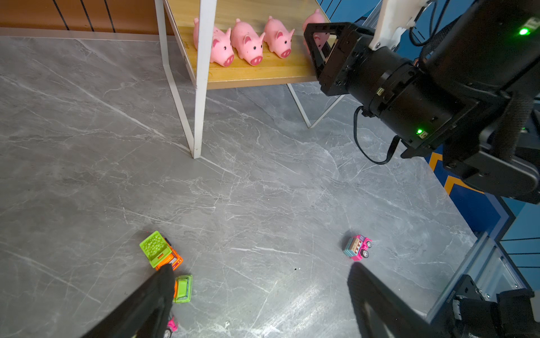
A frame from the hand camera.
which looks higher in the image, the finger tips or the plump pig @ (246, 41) the plump pig @ (246, 41)
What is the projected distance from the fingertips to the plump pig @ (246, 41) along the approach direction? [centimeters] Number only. 19.1
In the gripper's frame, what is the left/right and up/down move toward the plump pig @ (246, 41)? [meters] 0.016 to the left, then 0.109 up
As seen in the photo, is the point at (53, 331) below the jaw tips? yes
